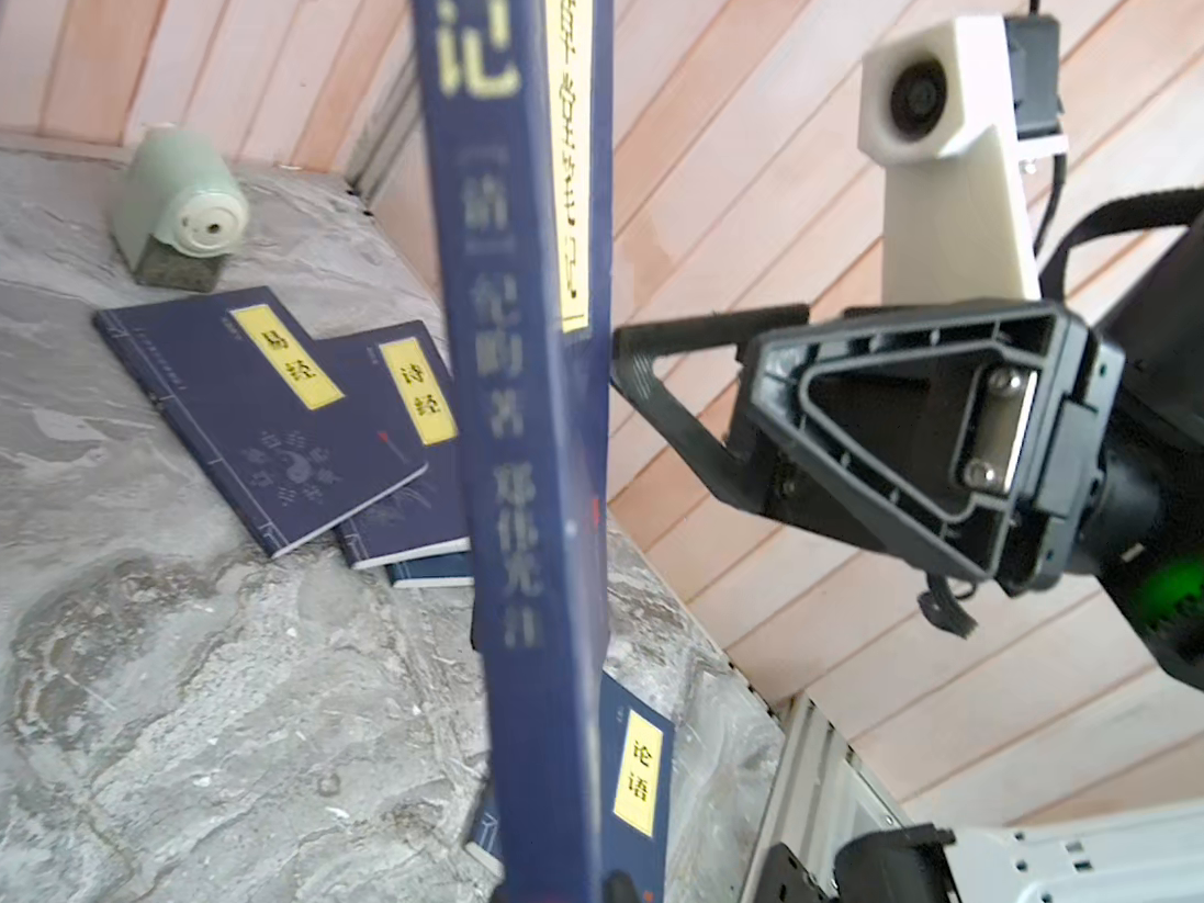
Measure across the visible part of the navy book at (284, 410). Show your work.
Physical size: about 17.8 cm
Endpoints: (200, 298), (359, 509)
Apparent size = sqrt((359 - 200)^2 + (509 - 298)^2) = 264 px
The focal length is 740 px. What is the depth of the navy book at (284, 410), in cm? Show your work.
Distance from the camera = focal length * physical size / apparent size = 740 * 17.8 / 264 = 49.9 cm
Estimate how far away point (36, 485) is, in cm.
37.0
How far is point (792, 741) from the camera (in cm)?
69.8
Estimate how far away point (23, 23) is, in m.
0.485
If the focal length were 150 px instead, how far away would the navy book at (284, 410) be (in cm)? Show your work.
Distance from the camera = focal length * physical size / apparent size = 150 * 17.8 / 264 = 10.1 cm
